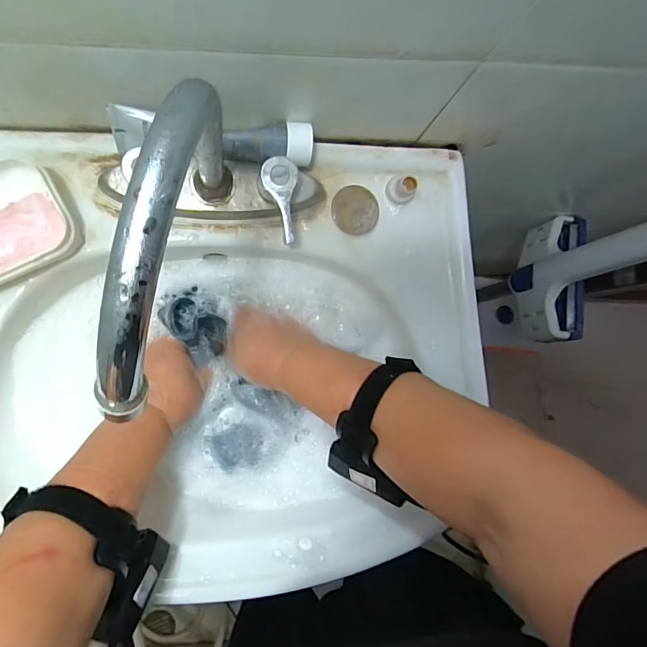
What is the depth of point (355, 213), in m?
0.40
